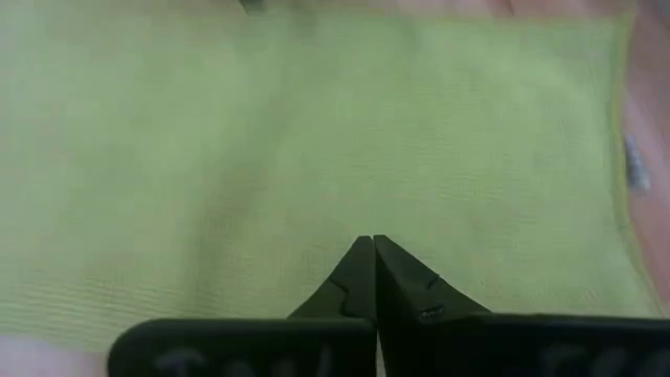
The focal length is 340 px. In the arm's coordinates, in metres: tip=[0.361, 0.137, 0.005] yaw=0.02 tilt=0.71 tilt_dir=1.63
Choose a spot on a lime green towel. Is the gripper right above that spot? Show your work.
Lime green towel: at (262, 147)
Spot straight below the gripper: (367, 256)
Gap right in the image ≈ -0.040 m
Gap up in the image ≈ 0.044 m
Image right, in the arm's axes = (cos(yaw), sin(yaw)) = (cos(0.02), sin(0.02)) = (1.000, 0.020)
Image up, in the arm's axes = (-sin(yaw), cos(yaw)) = (-0.020, 1.000)
Move = gap right · image right + gap up · image up = -0.040 · (1.000, 0.020) + 0.044 · (-0.020, 1.000) = (-0.041, 0.043) m
Target = tip + move = (0.361, 0.137) + (-0.041, 0.043) = (0.320, 0.180) m
Length of the move = √((-0.041)² + 0.043²) = 0.059 m
Lined up (within 0.02 m)? 0.059 ≥ 0.02, so no
